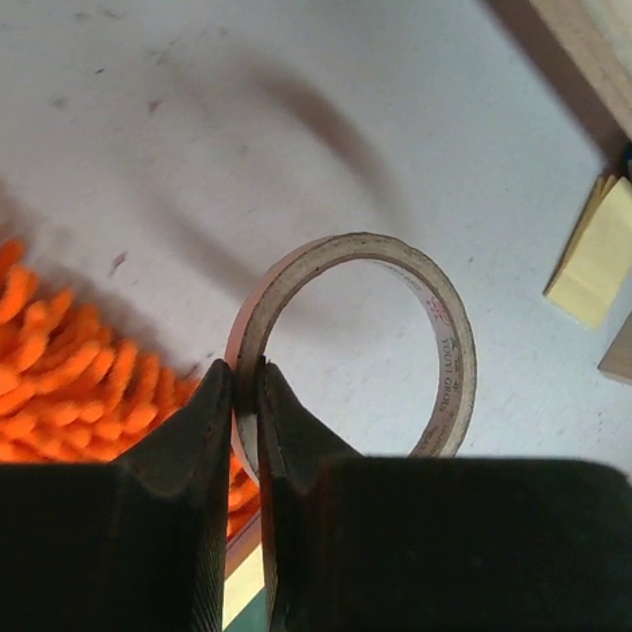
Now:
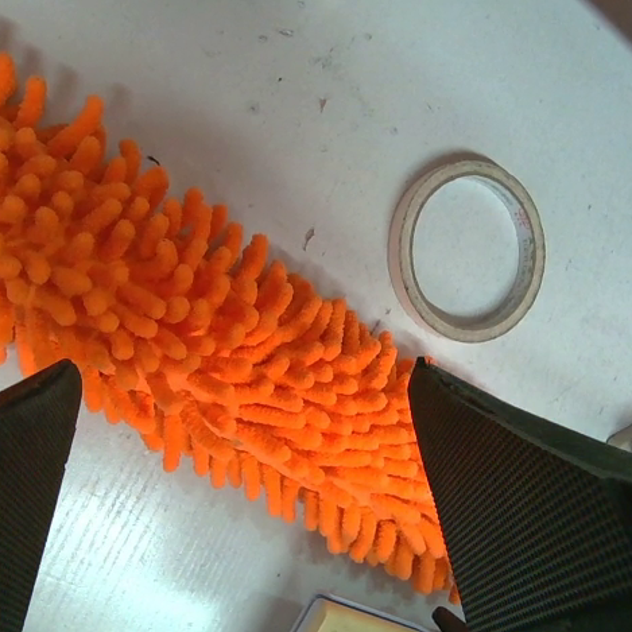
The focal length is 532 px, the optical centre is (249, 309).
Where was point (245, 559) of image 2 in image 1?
hidden
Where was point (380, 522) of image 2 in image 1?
hidden
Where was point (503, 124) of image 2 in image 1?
[381, 156]
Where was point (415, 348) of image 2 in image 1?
hidden
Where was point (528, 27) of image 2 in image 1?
[429, 48]
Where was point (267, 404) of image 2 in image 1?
hidden
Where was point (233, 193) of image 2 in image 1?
[24, 202]
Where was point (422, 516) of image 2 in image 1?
hidden
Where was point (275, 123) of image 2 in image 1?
[88, 123]
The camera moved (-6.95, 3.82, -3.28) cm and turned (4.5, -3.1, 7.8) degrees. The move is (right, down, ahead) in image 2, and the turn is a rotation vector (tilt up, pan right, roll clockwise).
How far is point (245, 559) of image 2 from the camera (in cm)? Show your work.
In image 1: hidden, so can't triangulate
Depth ≈ 24.6 cm
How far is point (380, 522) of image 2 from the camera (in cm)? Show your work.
In image 1: hidden, so can't triangulate
Depth ≈ 23.6 cm
